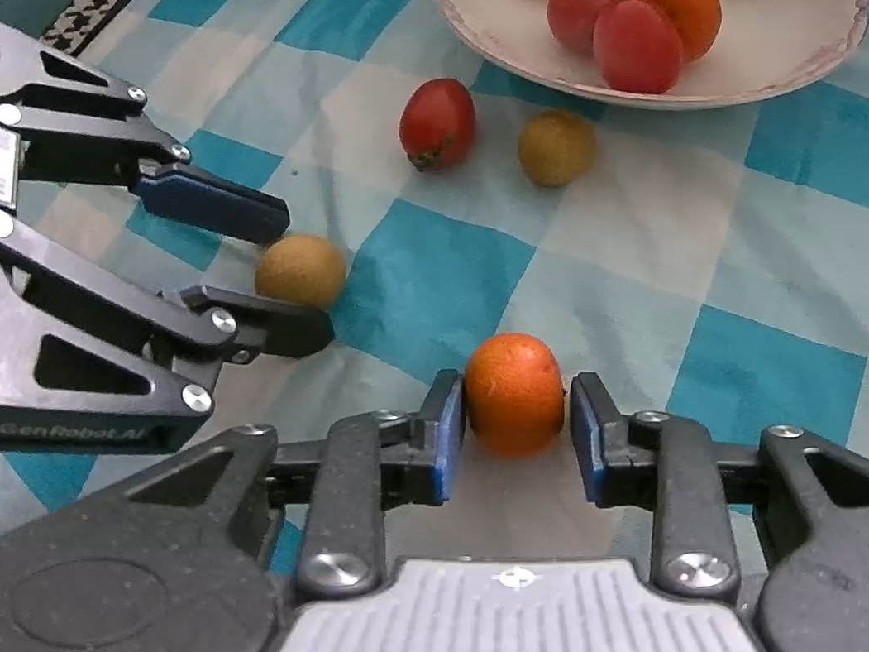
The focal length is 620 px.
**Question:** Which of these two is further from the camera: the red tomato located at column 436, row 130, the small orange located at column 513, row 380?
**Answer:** the red tomato

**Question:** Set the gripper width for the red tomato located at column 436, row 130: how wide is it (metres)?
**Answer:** around 0.026 m

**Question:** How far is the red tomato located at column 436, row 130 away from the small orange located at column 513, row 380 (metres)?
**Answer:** around 0.099 m

